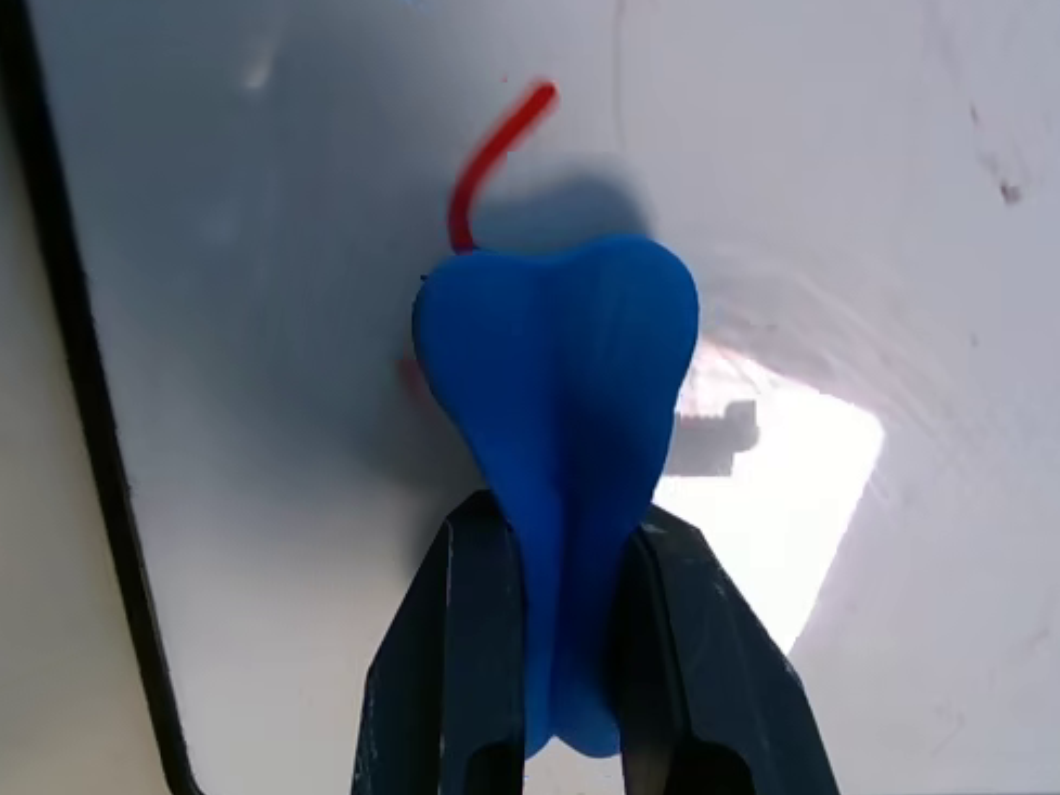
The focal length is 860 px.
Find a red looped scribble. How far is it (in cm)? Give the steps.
Position in the image: (538, 100)
Endpoints: (451, 242), (536, 84)
Apparent span = sqrt((536 - 451)^2 + (242 - 84)^2) = 179 px
Real span: about 2.3 cm
Depth = focal length * real span / apparent span = 860 * 2.3 / 179 = 11.1 cm
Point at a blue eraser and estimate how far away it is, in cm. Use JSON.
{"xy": [553, 356], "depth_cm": 10.3}
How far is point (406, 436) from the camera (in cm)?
12.8
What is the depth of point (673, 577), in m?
0.099
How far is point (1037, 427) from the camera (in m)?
0.131
